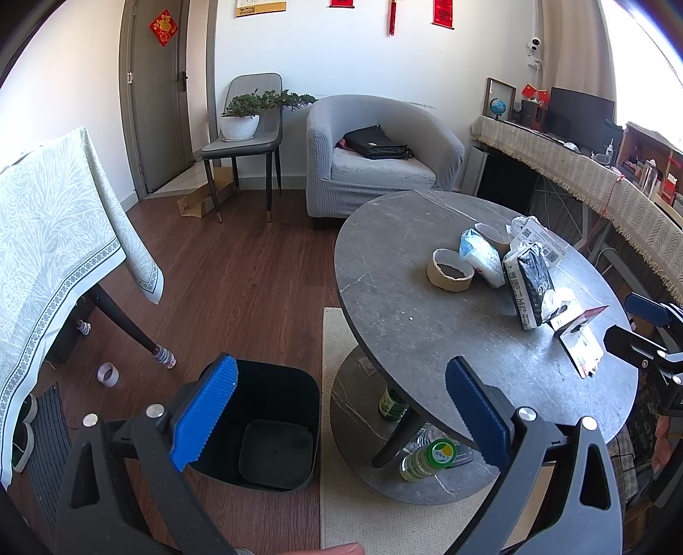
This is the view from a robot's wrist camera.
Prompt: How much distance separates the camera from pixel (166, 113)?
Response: Roughly 1.65 meters

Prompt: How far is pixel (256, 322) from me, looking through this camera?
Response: Roughly 0.86 meters

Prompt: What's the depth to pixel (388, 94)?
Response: Roughly 1.30 meters

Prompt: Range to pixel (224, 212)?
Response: Roughly 1.46 meters

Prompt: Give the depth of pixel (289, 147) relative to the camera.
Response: Roughly 1.52 meters

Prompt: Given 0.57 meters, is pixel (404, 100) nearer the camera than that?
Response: Nope

